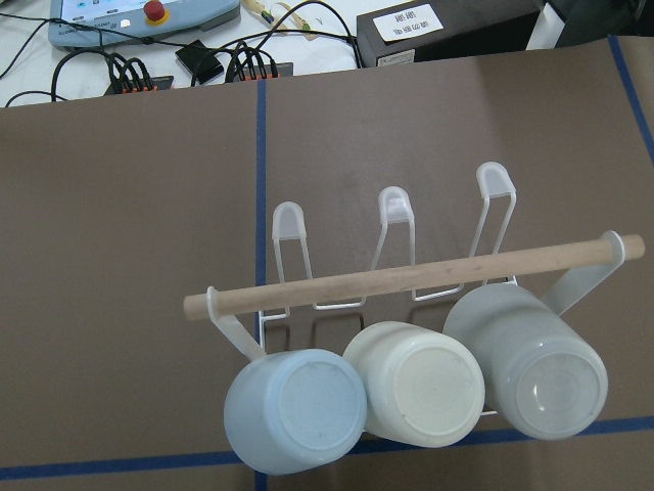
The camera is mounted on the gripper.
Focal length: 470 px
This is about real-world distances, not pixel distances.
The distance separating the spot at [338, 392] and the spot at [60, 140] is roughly 468 mm.
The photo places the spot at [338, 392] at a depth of 242 mm.
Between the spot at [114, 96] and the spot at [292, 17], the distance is 315 mm.
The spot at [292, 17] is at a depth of 729 mm.
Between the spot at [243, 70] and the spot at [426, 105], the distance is 267 mm.
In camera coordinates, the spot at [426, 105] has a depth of 517 mm.
